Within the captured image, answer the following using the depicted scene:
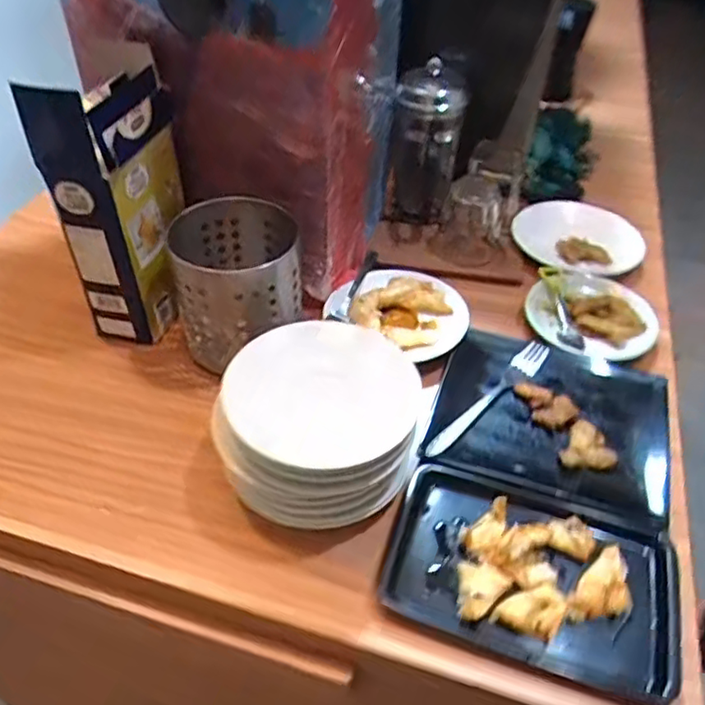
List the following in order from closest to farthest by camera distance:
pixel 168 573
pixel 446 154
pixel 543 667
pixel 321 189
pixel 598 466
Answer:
pixel 543 667
pixel 168 573
pixel 598 466
pixel 321 189
pixel 446 154

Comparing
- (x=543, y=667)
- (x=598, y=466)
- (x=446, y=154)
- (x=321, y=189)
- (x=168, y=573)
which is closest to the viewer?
(x=543, y=667)

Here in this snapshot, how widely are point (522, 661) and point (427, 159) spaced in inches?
22.23

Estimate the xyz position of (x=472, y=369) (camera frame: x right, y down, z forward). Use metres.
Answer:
(0.118, 0.017, 0.625)

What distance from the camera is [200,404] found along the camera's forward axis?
1.950 ft

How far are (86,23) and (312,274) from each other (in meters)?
0.302

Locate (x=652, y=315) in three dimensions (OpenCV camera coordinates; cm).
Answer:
(32.6, -4.0, 68.8)

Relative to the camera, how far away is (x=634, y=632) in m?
0.454

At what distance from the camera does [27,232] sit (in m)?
0.773

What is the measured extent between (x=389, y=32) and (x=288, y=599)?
585mm

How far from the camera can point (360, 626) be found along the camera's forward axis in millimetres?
452

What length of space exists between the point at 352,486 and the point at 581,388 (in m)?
0.264

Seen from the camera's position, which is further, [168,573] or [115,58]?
[115,58]

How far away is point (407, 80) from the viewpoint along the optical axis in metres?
0.714

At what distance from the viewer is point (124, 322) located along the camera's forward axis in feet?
2.064

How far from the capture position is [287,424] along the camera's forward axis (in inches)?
18.13

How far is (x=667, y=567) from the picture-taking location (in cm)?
48.7

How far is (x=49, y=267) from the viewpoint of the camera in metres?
0.722

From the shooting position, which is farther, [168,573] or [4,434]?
[4,434]

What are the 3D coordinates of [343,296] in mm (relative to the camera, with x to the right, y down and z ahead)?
(-10, -61, 690)

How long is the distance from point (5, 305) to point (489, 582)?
569mm

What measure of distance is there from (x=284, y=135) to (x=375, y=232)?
0.242m

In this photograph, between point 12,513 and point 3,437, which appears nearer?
point 12,513
